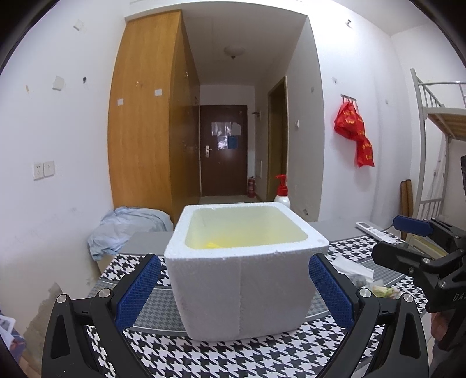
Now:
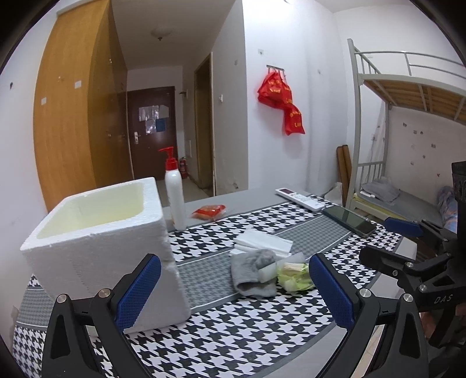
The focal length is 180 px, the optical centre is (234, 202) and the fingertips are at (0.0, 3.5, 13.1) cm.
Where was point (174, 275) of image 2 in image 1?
[313, 288]
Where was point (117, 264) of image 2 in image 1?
[286, 278]
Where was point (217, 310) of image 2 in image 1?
[321, 320]
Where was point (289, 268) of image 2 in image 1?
[378, 290]
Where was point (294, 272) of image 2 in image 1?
[380, 293]
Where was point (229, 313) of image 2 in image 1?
[330, 323]
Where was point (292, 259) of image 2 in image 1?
[376, 284]
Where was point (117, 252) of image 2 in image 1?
[289, 268]
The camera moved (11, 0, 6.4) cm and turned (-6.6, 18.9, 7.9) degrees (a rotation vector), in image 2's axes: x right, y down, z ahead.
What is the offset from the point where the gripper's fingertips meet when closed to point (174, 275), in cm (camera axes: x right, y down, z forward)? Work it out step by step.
In image 1: (313, 288)
Lens distortion: too large to triangulate
Depth by eye ≈ 16.9 cm
Right of the camera ≈ -6.2 cm
Down from the camera ≈ 7.7 cm
From the fingertips = (right, down, depth) − fingertips = (-6.2, 7.7, 16.9) − (0.0, 3.5, 13.1) = (-6.2, 4.2, 3.8) cm
Would closing now pinch that exact spot? no
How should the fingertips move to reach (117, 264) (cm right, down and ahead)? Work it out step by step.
In image 1: (286, 278)
Lens distortion: too large to triangulate
Depth by eye ≈ 13.5 cm
Right of the camera ≈ -11.0 cm
Down from the camera ≈ 5.8 cm
From the fingertips = (right, down, depth) − fingertips = (-11.0, 5.8, 13.5) − (0.0, 3.5, 13.1) = (-11.0, 2.3, 0.4) cm
Would closing now pinch that exact spot? no
